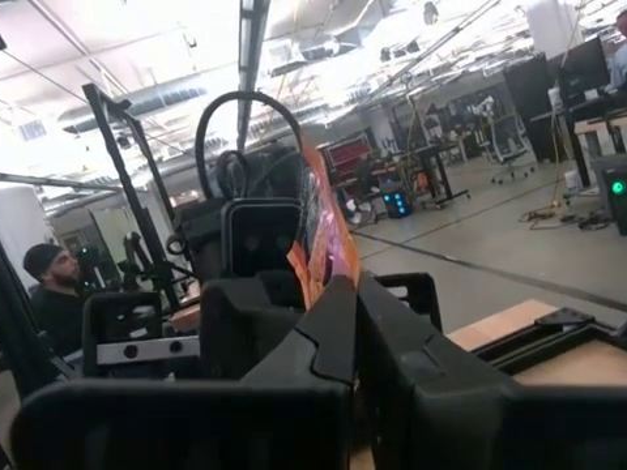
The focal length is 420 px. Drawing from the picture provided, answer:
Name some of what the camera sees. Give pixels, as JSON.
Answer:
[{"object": "seated person", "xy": [58, 303]}]

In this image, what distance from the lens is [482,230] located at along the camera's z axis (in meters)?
4.956

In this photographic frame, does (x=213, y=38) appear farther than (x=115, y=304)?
Yes

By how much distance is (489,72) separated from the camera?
5.577 meters

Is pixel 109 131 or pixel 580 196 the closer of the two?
pixel 109 131

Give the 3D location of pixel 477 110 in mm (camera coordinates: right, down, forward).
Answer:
(2204, -1675, 5665)

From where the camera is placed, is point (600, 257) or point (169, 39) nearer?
point (600, 257)

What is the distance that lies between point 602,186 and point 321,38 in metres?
3.658

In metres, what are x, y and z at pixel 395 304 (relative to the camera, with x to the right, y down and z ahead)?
(0.018, 0.015, 0.091)

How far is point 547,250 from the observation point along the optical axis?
3710 mm

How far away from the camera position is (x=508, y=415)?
0.116ft

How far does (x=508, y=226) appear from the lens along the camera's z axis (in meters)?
4.699

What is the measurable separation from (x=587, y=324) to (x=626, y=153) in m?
3.442

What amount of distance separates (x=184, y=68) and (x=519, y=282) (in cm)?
428.6

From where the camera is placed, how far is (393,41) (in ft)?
17.996

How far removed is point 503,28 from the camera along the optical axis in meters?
5.289

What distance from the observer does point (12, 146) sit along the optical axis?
4.411 meters

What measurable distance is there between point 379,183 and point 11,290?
553.8 cm
